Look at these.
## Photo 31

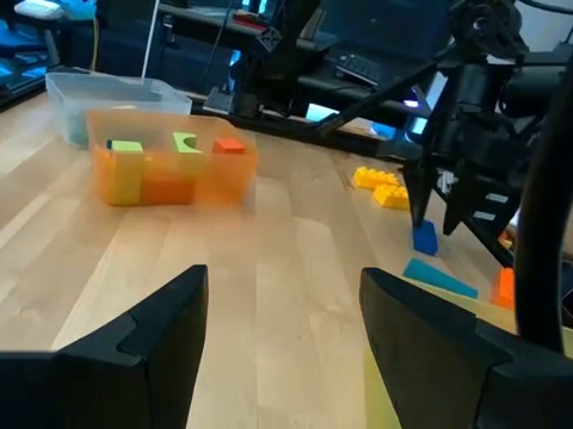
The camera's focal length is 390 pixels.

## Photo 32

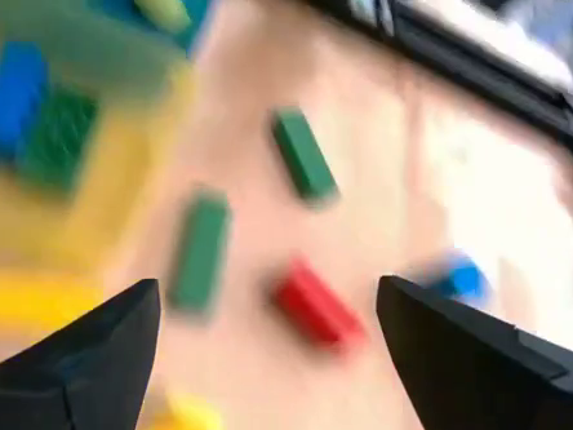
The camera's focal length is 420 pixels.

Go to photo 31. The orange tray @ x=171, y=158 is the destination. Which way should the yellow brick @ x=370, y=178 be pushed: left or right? left
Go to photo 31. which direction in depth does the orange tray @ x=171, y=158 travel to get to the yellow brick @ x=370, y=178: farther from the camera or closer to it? farther
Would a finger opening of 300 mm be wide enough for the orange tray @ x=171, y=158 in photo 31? yes
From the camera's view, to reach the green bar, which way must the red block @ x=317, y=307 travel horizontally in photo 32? left
